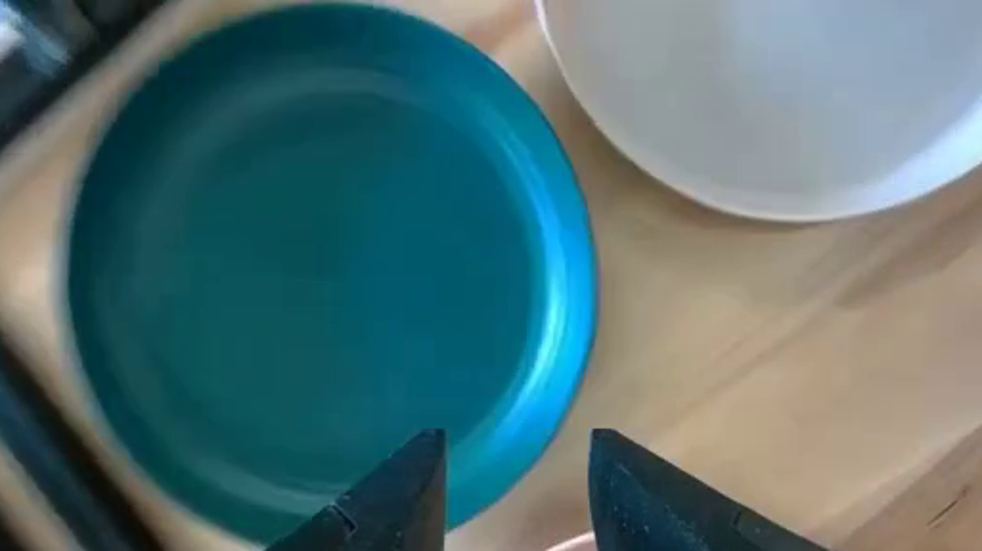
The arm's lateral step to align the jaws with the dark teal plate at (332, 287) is 7 centimetres to the left.
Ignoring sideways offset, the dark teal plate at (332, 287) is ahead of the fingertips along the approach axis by 14 centimetres.
